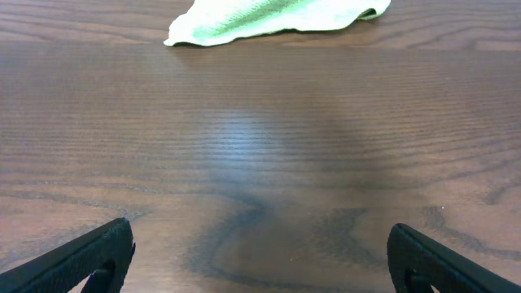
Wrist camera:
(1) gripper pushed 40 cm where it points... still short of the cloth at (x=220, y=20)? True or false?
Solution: false
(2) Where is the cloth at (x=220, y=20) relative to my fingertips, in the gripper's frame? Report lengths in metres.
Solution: 0.041 m to the left, 0.076 m up, 0.230 m forward
